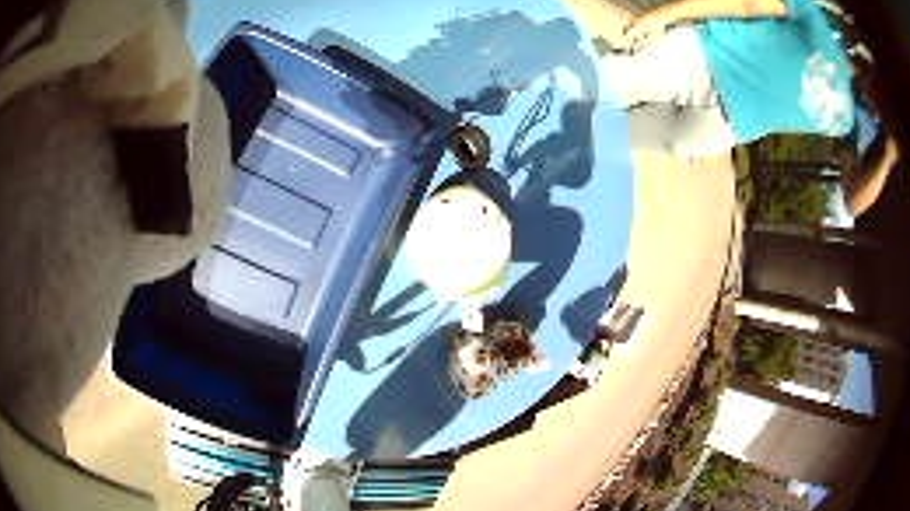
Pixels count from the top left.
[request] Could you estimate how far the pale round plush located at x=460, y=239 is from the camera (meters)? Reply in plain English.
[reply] The estimated depth of the pale round plush located at x=460, y=239 from the camera is 0.284 meters.
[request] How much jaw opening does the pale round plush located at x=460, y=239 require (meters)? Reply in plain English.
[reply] The span of the pale round plush located at x=460, y=239 from edge to edge is 0.119 meters.
